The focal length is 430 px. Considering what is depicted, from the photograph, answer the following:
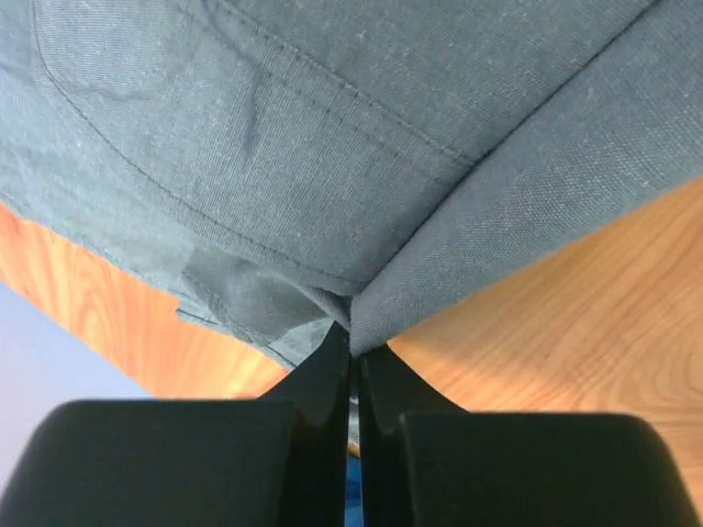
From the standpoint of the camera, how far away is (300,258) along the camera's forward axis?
0.397 ft

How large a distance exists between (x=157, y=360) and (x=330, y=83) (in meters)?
0.240

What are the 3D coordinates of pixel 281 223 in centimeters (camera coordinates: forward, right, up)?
(11.5, -2.1, 1.2)

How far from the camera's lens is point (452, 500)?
0.029 metres

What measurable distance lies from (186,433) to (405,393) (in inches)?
2.18

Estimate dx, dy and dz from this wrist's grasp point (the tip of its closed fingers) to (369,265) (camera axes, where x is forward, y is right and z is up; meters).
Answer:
(-0.031, 0.004, 0.021)

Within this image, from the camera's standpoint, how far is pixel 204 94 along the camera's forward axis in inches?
4.00

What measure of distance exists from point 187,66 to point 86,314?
9.56 inches

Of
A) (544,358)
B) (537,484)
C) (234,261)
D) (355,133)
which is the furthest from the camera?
(234,261)

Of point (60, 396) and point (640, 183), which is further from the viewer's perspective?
point (60, 396)

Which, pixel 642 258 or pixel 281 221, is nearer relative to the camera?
pixel 642 258

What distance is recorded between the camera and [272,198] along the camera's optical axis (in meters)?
0.112

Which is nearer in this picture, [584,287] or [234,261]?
[584,287]

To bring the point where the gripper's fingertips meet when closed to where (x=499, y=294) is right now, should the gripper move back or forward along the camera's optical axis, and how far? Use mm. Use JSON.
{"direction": "back", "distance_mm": 33}

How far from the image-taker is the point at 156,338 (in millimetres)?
250

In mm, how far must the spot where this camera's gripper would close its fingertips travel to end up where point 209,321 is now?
75

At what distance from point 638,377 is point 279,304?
109 mm

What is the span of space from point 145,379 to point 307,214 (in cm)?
25.8

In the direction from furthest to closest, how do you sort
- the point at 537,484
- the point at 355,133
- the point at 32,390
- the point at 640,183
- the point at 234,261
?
the point at 32,390 → the point at 234,261 → the point at 355,133 → the point at 640,183 → the point at 537,484

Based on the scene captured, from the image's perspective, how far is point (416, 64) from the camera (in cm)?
8.5

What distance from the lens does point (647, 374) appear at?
11.0 centimetres

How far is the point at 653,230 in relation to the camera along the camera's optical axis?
3.47 inches

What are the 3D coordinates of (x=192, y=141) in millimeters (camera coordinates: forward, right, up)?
(110, -43, 32)

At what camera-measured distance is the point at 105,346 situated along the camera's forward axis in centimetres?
30.5

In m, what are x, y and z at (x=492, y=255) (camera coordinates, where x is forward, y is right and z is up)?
(0.092, 0.029, 0.002)

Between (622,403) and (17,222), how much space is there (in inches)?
11.89

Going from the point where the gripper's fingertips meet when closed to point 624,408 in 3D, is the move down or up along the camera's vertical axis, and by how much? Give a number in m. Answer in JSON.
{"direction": "down", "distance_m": 0.020}
